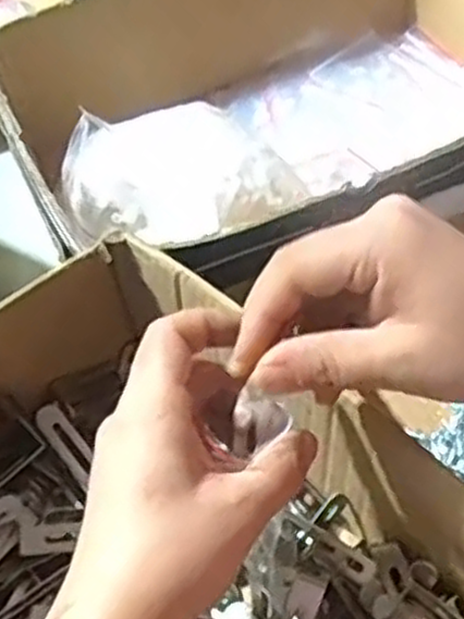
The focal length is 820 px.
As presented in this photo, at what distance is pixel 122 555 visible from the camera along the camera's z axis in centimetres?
27.5

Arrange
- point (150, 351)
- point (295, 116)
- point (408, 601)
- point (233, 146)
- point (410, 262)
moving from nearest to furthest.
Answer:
point (410, 262) → point (150, 351) → point (408, 601) → point (233, 146) → point (295, 116)

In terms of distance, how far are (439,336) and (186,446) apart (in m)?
0.098

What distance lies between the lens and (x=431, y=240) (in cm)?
27.9

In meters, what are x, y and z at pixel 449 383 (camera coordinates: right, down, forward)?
(0.077, 0.026, 0.285)

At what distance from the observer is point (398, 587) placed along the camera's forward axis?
0.384 meters

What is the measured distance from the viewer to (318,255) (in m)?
0.285

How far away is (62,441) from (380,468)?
0.601 ft

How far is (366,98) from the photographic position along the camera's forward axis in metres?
0.627

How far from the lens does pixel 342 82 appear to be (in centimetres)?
64.7

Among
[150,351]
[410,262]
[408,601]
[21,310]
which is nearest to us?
[410,262]

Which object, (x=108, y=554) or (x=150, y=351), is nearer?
(x=108, y=554)

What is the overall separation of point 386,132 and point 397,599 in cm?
34.7

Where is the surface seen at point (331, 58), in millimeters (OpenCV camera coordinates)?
(81, -201, 666)

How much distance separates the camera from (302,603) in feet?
1.319

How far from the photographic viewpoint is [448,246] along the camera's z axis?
0.281m

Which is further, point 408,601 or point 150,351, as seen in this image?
point 408,601

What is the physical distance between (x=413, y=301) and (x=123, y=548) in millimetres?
130

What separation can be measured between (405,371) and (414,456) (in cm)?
7.2

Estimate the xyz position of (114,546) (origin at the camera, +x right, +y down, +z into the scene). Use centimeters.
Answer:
(-4.0, 8.1, 27.7)

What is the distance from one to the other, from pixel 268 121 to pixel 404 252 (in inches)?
14.90

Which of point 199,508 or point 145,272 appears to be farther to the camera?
point 145,272

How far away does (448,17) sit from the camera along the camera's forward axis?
0.615 metres
